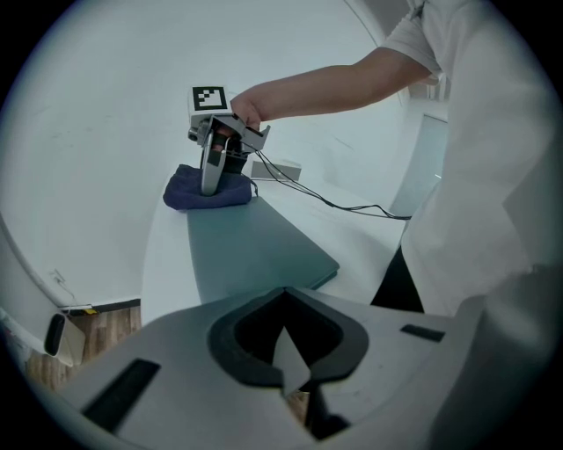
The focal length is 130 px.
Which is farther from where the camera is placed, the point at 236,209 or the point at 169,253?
the point at 236,209

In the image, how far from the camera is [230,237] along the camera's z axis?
15.2cm

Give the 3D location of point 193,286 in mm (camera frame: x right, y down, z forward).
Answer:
(-90, 63, 111)

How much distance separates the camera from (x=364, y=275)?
163mm

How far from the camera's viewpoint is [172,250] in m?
0.123

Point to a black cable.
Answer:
(329, 204)

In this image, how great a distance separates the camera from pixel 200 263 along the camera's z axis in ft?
0.404

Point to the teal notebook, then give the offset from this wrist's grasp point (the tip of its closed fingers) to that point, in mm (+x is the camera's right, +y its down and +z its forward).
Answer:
[254,247], offset (-40, -26, 40)

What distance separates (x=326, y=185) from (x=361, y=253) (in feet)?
1.603

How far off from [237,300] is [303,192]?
1.245ft

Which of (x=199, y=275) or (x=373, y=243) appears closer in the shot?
(x=199, y=275)

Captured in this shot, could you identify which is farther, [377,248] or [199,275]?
[377,248]

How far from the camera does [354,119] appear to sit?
0.762m

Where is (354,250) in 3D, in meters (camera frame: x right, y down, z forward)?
(0.123, 0.047, 0.210)

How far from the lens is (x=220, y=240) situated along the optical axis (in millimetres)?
147

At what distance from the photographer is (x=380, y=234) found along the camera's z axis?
30.4 cm

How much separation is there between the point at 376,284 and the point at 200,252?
0.230 meters

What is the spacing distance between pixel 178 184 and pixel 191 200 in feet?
0.125

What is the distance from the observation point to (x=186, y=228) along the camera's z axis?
158 millimetres
